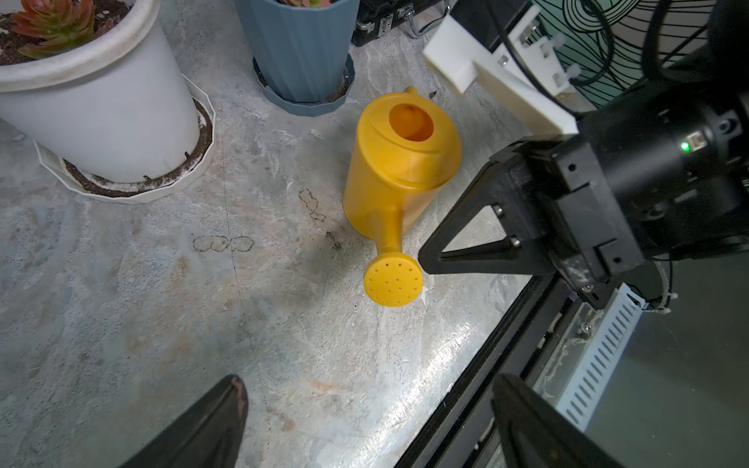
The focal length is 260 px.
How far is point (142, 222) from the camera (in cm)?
27.6
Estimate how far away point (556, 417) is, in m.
0.07
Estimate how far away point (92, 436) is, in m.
0.22
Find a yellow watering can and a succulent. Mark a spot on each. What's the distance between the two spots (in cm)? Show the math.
Yellow watering can: at (407, 150), depth ≈ 20.0 cm
Succulent: at (58, 22), depth ≈ 20.1 cm
Difference in the image plane ≈ 28.3 cm
Depth difference = 20.1 - 20.0 = 0.1 cm
Distance = √(difference in the image plane² + depth difference²) = √(28.3² + 0.1²) = 28.3 cm
